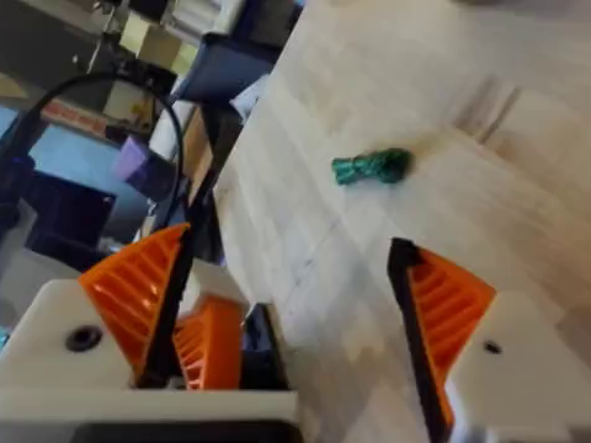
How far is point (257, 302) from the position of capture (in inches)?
23.02

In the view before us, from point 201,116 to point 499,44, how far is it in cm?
147.1

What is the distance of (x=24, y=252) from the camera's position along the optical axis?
30.2cm

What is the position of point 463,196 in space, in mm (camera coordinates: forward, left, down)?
(340, -125, -19)

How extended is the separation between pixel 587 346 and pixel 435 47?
30.2cm

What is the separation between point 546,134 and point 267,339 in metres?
0.345

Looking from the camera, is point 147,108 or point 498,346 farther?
point 147,108

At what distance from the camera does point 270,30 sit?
2978mm

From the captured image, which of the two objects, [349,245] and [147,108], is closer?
[349,245]

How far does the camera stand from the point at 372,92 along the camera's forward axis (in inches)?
19.80

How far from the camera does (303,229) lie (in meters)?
0.541

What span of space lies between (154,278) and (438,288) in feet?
0.356

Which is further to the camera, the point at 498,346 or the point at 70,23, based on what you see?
the point at 70,23

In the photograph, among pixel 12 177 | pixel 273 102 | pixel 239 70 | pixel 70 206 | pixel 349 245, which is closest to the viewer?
pixel 12 177

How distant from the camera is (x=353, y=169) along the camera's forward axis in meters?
0.446

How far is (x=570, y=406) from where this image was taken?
129 millimetres

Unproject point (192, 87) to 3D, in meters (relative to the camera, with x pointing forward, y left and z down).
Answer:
(1.389, 0.320, -0.417)

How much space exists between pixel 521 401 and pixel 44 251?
321mm

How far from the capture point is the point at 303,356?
45.3 centimetres

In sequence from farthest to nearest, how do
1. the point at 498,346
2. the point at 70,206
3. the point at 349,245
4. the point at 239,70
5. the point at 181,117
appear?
the point at 181,117
the point at 70,206
the point at 239,70
the point at 349,245
the point at 498,346

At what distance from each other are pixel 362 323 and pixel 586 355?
0.183 m

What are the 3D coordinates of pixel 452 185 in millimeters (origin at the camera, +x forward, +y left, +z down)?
(353, -122, -28)

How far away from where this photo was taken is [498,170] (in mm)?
320
